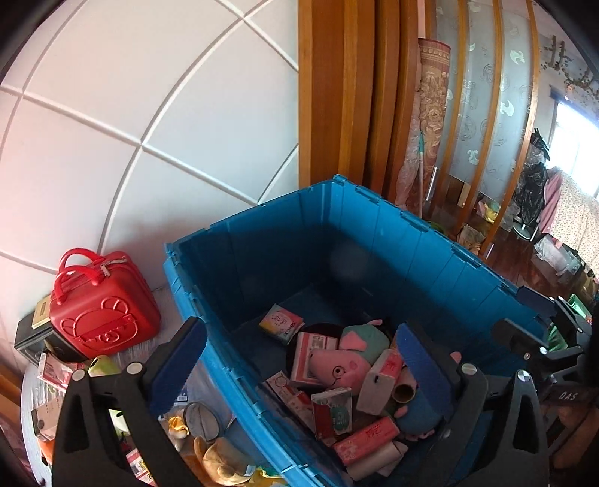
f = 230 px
1. Is pixel (342, 148) nearer than 140 centimetres to the camera or not?
Yep
2. Along the viewing direction, how far away is pixel (257, 102)? A rough figure will do. Tell me briefly.
Pixel (257, 102) is at a depth of 54 centimetres.
3. Now find how far pixel (212, 297) is from pixel (460, 356). A rough figure will do. Tell me briefly.
Pixel (460, 356) and pixel (212, 297) are 55 centimetres apart.
4. Looking at this photo, would you say pixel (215, 149) is nearer to the camera than pixel (212, 297)?
Nope
